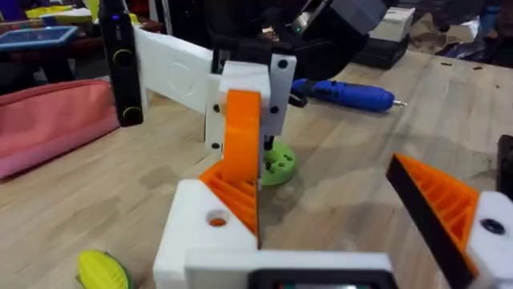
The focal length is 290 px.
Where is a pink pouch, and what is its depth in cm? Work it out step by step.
Position in the image: (58, 116)
Edge pixels: (44, 86), (60, 153)
Span in the image = √((60 - 44)² + (153 - 86)²) = 69 px
Physical span ≈ 11.3 cm
Depth = focal length · physical span / span in the image = 290 · 11.3 / 69 = 47.5 cm
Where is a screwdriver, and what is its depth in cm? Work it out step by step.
Position in the image: (365, 97)
Edge pixels: (347, 106), (351, 83)
Span in the image = √((351 - 347)² + (106 - 83)²) = 23 px
Physical span ≈ 4.5 cm
Depth = focal length · physical span / span in the image = 290 · 4.5 / 23 = 56.7 cm
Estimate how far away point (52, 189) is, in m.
0.413
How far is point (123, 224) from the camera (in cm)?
36.0
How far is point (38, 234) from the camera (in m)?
0.350
